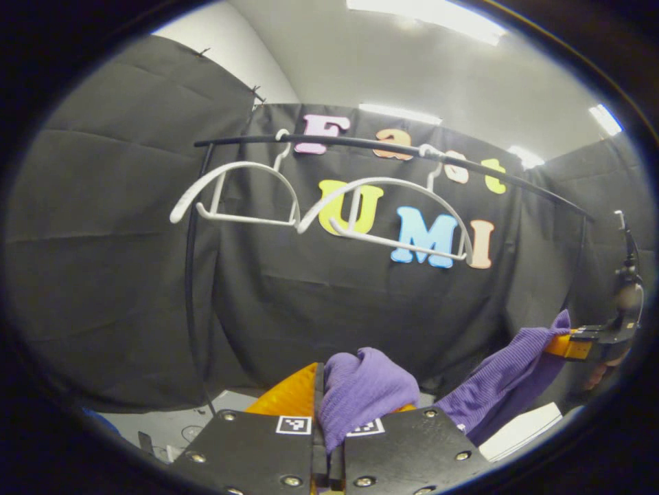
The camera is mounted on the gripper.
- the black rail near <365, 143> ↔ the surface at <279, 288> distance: 0.90 m.
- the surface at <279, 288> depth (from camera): 1.05 m.
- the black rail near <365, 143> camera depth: 0.34 m.
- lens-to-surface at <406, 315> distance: 1.08 m.
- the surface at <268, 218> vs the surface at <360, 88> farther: The surface at <360, 88>.
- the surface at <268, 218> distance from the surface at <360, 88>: 2.74 m.
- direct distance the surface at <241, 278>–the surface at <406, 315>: 0.90 m.
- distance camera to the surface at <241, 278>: 1.05 m.
